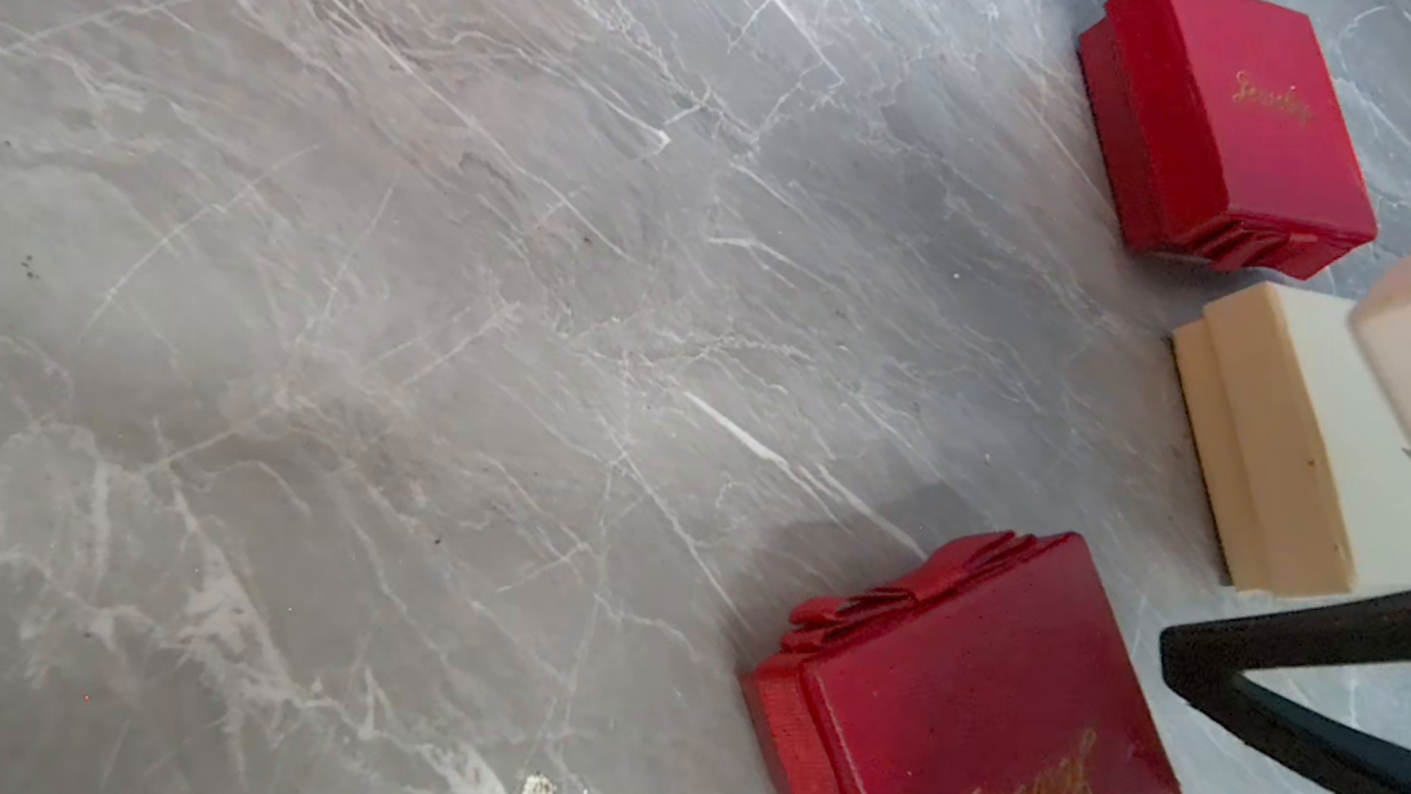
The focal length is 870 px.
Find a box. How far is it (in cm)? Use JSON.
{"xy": [1218, 112], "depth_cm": 27.6}
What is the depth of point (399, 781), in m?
0.166
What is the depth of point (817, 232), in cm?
24.5
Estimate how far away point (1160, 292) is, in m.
0.301
